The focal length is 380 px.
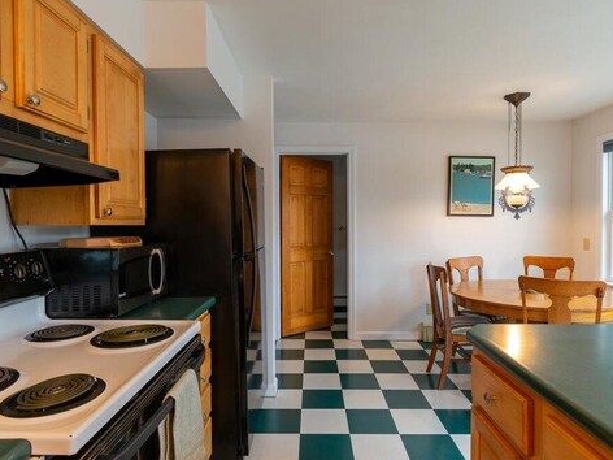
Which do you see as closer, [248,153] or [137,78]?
[137,78]

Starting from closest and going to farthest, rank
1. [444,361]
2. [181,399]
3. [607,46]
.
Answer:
[181,399] < [607,46] < [444,361]

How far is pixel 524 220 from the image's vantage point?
3.96 m

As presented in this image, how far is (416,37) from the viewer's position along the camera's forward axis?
209 cm

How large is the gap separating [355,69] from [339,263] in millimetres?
3719

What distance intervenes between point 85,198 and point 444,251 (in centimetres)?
341

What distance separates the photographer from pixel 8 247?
4.63 ft

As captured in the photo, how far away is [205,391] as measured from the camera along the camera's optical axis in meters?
1.78

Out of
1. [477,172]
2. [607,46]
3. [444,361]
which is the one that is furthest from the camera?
[477,172]

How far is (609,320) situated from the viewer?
2.37m

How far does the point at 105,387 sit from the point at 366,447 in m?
1.69

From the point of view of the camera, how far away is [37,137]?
1083 millimetres

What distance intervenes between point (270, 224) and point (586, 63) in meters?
2.38

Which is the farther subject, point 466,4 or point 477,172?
point 477,172

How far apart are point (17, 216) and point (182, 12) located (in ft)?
3.79

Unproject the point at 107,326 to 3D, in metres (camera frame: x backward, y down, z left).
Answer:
(-1.48, 0.37, 0.78)

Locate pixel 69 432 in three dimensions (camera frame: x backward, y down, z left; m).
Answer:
(-0.74, 0.39, 0.46)

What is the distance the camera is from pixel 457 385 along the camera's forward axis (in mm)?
2927

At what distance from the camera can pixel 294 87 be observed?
9.54ft

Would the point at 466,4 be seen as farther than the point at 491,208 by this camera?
No

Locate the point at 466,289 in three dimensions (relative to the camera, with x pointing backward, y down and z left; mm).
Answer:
(-2939, 454, -1243)

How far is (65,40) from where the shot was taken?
1.26m

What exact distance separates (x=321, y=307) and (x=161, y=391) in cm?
342
